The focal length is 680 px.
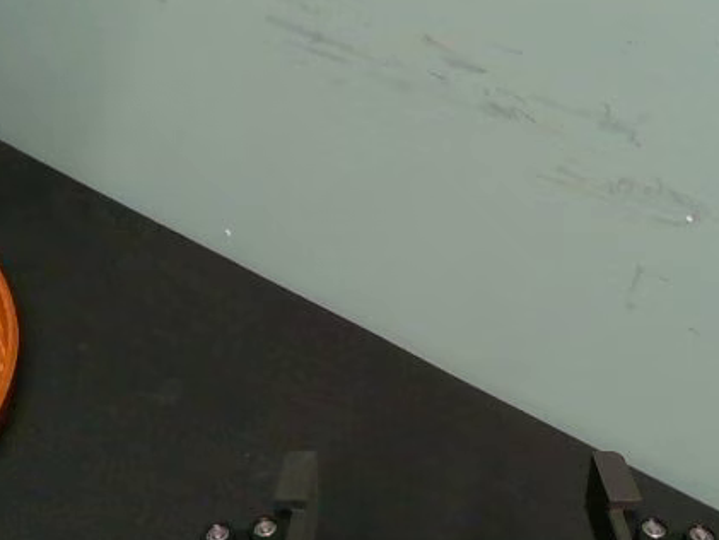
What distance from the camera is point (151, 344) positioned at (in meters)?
0.378

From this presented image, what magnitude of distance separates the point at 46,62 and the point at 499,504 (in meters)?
0.425

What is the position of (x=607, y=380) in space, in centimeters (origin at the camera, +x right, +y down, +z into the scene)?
(15.8, 7.0, 41.5)

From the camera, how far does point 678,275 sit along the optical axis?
1.237 ft

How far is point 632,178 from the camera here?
369 mm

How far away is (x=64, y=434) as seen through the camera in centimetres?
30.8

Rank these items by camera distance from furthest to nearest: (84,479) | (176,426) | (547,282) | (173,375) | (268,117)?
(268,117) > (547,282) > (173,375) > (176,426) > (84,479)

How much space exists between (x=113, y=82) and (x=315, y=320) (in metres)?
0.216

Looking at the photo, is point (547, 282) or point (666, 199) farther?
point (547, 282)

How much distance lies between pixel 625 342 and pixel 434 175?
15.8cm

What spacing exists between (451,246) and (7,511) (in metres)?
0.269

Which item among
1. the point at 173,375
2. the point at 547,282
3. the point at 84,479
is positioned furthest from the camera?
the point at 547,282

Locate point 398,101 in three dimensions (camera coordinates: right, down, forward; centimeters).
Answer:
(2.4, -10.2, 40.7)

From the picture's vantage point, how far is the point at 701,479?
1.356 ft

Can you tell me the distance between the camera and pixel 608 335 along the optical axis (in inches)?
15.94

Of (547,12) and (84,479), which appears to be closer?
(84,479)

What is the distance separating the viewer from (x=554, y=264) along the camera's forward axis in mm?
403

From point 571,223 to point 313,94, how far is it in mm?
178

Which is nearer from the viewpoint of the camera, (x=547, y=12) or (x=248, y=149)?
(x=547, y=12)

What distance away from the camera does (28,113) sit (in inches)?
20.40

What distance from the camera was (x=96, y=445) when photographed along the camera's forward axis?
0.309 m

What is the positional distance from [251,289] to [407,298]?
10.3cm

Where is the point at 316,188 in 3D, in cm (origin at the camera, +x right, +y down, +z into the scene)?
(-2.7, -5.3, 44.7)
